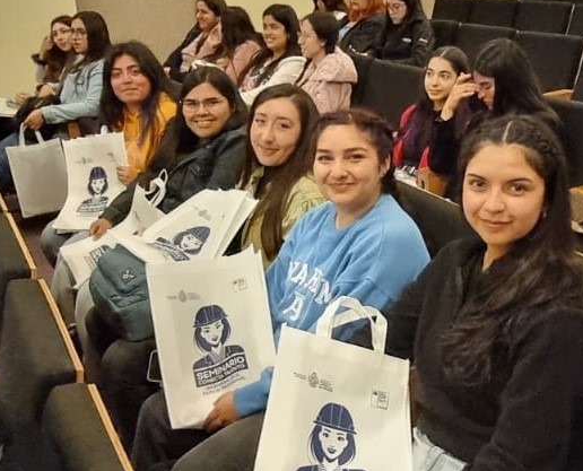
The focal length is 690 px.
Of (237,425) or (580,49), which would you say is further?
(580,49)

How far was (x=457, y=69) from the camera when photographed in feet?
8.74

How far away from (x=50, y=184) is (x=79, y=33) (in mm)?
864

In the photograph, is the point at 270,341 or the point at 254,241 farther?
the point at 254,241

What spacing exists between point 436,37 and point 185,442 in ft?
12.7

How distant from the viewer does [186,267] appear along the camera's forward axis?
61.5 inches

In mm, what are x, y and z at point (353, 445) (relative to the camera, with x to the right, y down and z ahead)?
(107, 376, 1247)

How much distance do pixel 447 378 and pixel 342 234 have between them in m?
0.47

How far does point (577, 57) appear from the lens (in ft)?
12.5

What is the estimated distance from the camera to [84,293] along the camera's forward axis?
2135 millimetres

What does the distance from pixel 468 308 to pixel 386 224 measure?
1.13ft

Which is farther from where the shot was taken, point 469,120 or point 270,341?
point 469,120

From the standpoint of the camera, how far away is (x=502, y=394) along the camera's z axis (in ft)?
3.80

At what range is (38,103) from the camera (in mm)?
3662

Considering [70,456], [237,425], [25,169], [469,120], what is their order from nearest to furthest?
[70,456] → [237,425] → [469,120] → [25,169]

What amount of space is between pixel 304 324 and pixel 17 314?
25.9 inches

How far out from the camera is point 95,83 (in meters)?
3.41

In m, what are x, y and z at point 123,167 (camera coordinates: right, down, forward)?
(-0.68, -0.27, 2.70)

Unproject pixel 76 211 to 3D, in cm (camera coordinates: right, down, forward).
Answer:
(-85, -9, 263)

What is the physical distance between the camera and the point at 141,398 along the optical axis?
182 centimetres

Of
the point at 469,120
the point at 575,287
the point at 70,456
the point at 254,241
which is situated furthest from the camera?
the point at 469,120

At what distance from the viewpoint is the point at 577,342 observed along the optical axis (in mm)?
1127

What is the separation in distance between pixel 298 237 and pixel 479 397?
25.8 inches
